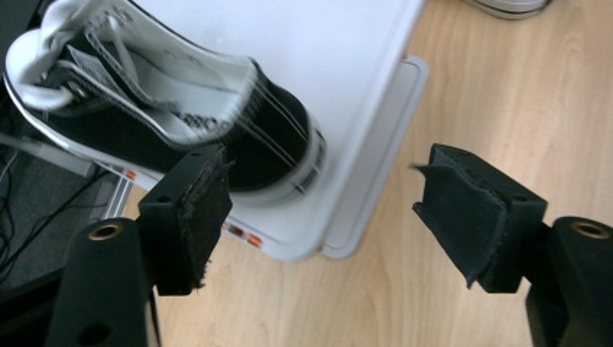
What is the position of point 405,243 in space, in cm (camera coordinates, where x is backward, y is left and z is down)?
(-32.1, -10.1, 7.2)

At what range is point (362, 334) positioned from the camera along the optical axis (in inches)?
12.33

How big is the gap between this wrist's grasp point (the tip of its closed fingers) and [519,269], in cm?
6.3

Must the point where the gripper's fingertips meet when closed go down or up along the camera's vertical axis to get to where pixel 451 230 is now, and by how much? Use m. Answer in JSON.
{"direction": "down", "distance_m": 0.021}

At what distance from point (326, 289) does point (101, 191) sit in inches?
52.74

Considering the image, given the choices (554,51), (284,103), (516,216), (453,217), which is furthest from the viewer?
(554,51)

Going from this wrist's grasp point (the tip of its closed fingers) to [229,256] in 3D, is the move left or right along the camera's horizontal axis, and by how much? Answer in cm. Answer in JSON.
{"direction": "left", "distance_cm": 9.7}

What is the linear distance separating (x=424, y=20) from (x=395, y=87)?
3.65 inches

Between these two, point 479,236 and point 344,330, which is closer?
point 479,236

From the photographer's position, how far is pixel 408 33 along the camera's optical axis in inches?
7.44

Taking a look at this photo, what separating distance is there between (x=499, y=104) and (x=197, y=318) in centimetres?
41.0

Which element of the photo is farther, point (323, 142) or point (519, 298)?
point (519, 298)

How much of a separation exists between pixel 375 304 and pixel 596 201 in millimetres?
224

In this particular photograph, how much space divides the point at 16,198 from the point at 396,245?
1.836 m

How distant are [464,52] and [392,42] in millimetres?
211

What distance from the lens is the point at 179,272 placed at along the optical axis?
77 mm

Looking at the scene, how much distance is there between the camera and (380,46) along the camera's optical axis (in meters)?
0.195

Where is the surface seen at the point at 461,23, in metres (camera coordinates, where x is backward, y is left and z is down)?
(-0.358, -0.178, -0.173)

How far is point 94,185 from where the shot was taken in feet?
4.425

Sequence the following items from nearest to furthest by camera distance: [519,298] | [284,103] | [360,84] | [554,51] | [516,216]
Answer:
[516,216]
[284,103]
[360,84]
[519,298]
[554,51]

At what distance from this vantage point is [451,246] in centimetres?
9.2

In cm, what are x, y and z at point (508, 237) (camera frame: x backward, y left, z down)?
(-7.3, -4.7, 1.5)

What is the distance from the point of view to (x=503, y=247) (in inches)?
2.91

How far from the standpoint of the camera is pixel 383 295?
315mm

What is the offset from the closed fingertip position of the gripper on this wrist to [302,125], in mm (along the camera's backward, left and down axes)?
(-60, 7, -21)

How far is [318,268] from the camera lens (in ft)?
1.117

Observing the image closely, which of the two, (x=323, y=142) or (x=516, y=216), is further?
(x=323, y=142)
